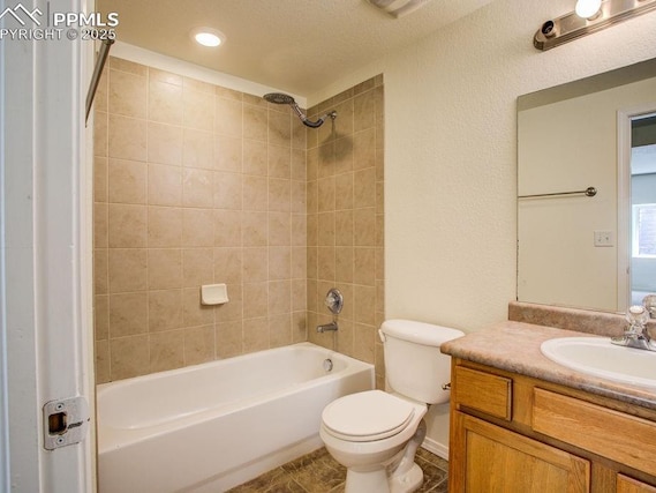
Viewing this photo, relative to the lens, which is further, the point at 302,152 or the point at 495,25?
the point at 302,152

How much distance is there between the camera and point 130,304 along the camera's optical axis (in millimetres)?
2128

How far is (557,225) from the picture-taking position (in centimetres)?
147

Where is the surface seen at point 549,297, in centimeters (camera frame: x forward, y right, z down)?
(148, 96, 22)

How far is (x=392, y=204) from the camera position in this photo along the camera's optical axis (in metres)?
2.14

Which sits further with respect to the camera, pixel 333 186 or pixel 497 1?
pixel 333 186

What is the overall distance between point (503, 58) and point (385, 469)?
1.99 meters

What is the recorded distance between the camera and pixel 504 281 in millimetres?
1615

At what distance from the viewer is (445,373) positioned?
1653 millimetres

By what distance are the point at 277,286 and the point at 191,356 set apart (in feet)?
2.42

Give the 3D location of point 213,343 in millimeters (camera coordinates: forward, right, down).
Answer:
(2401, -764, 653)

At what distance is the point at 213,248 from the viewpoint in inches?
94.3

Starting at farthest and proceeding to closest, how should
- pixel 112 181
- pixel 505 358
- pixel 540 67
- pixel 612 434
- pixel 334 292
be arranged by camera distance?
pixel 334 292, pixel 112 181, pixel 540 67, pixel 505 358, pixel 612 434

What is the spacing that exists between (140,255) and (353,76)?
1785mm

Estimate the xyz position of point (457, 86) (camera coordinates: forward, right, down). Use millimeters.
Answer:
(1791, 671, -831)

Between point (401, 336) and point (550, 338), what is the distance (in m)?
0.69

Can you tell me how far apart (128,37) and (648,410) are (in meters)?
2.71

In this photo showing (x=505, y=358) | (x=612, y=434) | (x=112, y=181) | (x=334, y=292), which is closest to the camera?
(x=612, y=434)

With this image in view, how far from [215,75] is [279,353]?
199cm

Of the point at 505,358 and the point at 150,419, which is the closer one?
the point at 505,358

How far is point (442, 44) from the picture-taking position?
185 centimetres

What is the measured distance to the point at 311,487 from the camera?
1.75m

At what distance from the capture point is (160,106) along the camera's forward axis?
220 cm
